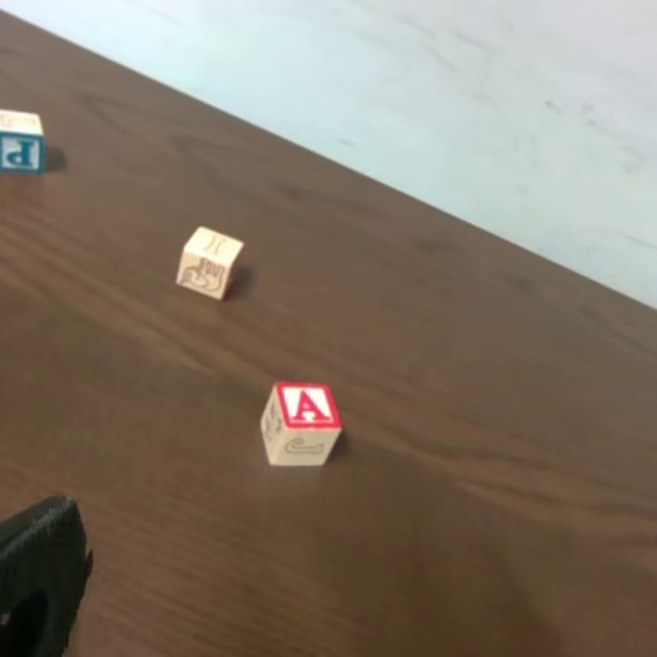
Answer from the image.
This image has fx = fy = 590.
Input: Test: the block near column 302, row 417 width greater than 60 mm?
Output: no
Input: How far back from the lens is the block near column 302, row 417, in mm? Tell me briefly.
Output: The distance between the lens and the block near column 302, row 417 is 288 mm.
